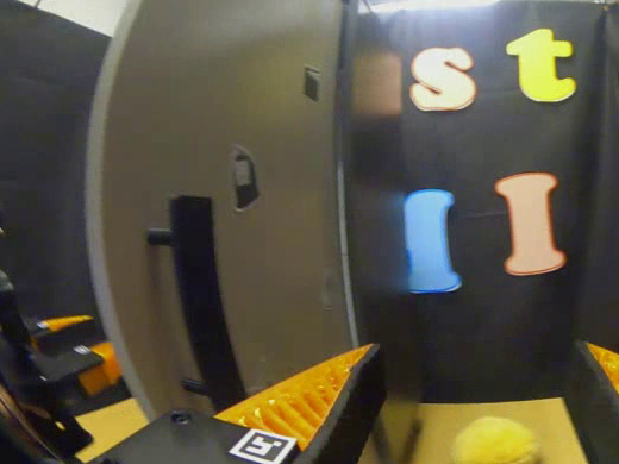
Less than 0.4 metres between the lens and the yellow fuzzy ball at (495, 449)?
No
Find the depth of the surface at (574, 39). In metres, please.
Somewhere near 0.837 metres.
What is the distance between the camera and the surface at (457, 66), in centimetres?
Somewhere near 97.9 centimetres.
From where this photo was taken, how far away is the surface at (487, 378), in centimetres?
It's roughly 100.1 centimetres from the lens.
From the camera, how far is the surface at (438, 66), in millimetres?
Maybe 994 millimetres.
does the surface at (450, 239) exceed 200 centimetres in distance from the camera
No
